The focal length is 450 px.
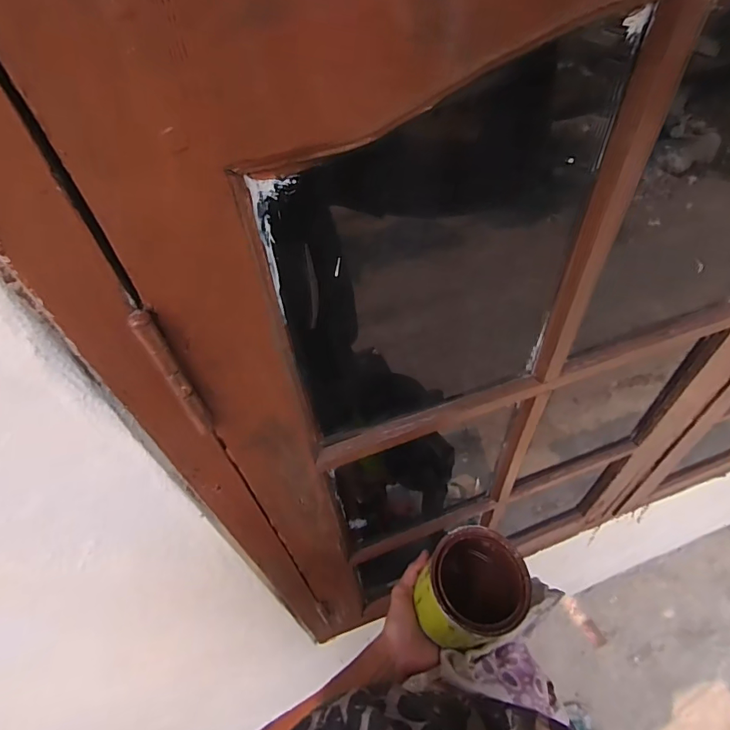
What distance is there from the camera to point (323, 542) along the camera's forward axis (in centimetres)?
55.2

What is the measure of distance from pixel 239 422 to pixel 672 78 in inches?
13.46

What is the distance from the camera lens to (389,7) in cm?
17.4

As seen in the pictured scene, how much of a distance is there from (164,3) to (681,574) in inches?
84.22

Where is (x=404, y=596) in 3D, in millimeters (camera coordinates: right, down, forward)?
(48, 283, 547)

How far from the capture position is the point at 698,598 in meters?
1.553

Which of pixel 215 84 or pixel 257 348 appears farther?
pixel 257 348

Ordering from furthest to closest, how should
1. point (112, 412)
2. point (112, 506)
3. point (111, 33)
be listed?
point (112, 506) > point (112, 412) > point (111, 33)

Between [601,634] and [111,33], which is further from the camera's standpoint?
[601,634]

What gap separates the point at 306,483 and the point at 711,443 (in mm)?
951

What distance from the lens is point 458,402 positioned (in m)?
0.434

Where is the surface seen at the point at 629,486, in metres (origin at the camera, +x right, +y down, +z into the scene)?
(0.537, 0.246, 0.907)

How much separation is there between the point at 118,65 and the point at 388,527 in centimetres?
81.2

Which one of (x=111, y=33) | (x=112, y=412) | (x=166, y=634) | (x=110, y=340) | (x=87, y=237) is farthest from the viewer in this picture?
(x=166, y=634)

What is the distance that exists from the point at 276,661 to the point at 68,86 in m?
0.924

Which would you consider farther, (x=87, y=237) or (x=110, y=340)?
(x=110, y=340)

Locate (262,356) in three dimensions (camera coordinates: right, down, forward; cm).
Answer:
(-6.6, -0.5, 28.7)

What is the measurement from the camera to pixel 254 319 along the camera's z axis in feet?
0.865

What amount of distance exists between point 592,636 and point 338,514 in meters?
1.755

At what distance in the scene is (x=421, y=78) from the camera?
0.197 m

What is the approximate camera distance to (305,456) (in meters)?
0.396

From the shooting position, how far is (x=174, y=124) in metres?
0.180

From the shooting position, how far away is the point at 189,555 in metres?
0.454
